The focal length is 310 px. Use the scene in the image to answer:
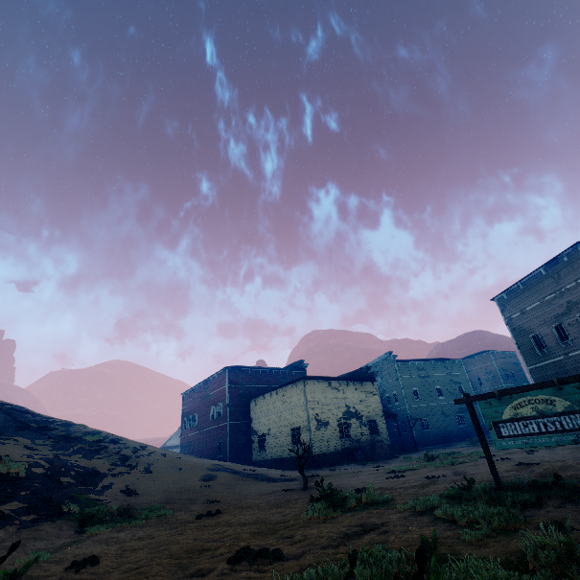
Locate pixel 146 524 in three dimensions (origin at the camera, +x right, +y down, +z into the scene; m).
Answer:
(-4.26, 6.99, 9.13)

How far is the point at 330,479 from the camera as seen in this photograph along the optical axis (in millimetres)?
14574

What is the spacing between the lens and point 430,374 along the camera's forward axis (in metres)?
45.1

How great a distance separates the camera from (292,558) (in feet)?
15.6

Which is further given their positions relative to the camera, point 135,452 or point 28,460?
point 135,452

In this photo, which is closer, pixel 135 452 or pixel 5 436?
pixel 5 436

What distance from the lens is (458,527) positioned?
512 cm

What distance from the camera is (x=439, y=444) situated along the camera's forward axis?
40458 mm

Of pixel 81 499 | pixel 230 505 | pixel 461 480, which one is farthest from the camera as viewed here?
pixel 81 499

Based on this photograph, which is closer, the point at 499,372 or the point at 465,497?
the point at 465,497

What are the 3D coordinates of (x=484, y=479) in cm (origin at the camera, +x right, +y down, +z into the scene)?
(598, 585, 934)

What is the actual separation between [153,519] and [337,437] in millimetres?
20270

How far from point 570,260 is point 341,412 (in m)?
21.2

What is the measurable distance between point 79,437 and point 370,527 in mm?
19285

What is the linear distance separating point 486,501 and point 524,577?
131 inches

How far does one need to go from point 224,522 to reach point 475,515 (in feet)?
19.5

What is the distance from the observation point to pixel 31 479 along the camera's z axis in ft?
37.4

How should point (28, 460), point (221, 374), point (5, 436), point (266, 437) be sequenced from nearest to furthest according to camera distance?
point (28, 460)
point (5, 436)
point (266, 437)
point (221, 374)

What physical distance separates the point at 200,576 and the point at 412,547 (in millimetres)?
3141

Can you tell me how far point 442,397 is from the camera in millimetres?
43724

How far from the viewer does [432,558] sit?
317 cm

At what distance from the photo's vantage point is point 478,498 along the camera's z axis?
6.79 m

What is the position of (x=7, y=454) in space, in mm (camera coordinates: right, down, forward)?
(-11413, 6699, 12514)
